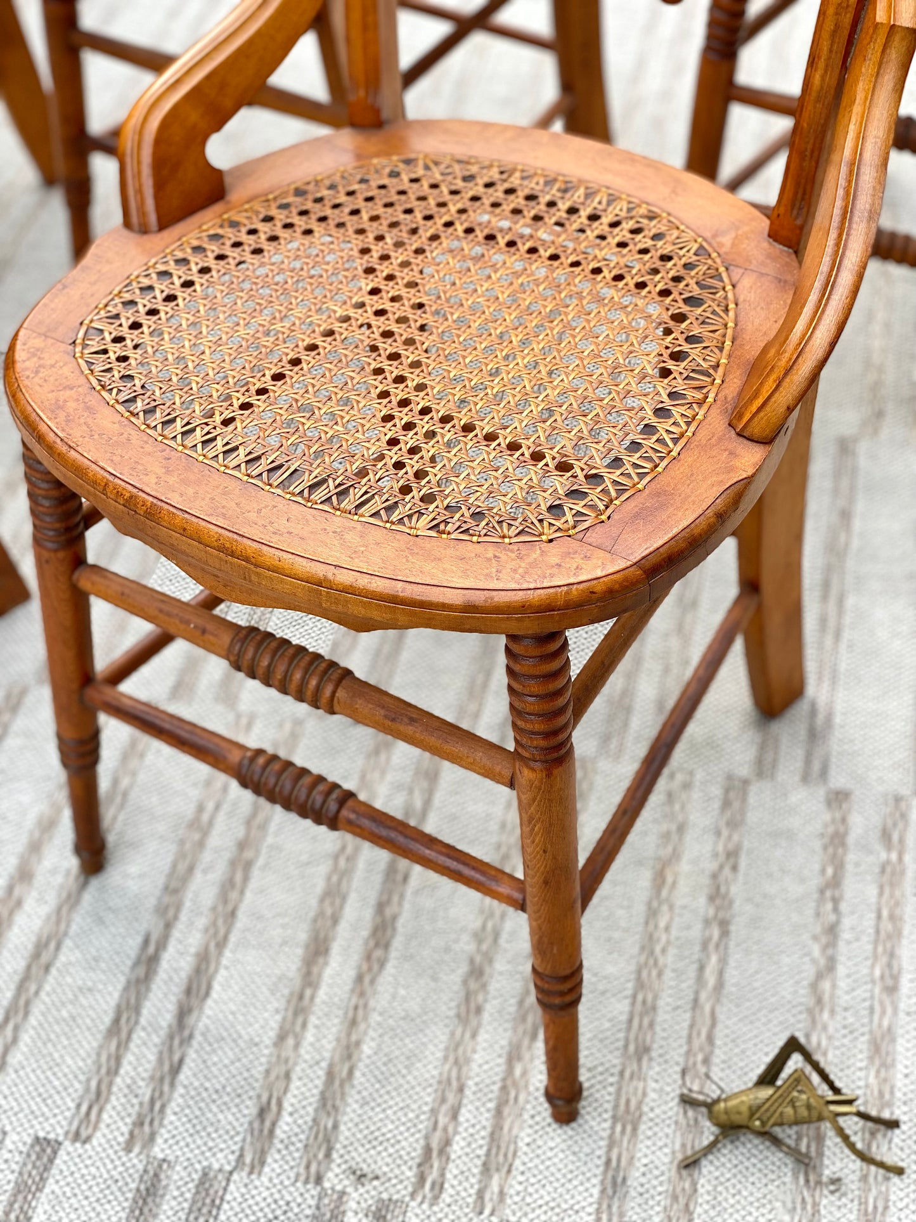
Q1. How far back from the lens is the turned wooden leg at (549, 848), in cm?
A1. 130.6 centimeters.

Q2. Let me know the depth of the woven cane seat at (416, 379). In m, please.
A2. 1.328 meters.

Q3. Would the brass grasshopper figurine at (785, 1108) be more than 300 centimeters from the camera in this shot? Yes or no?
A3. No.

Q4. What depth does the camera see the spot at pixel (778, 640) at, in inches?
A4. 65.6 inches.

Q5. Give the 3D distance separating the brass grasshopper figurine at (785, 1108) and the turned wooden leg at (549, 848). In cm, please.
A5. 27.6 centimeters.

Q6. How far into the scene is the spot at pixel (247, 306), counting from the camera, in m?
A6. 1.380 meters.

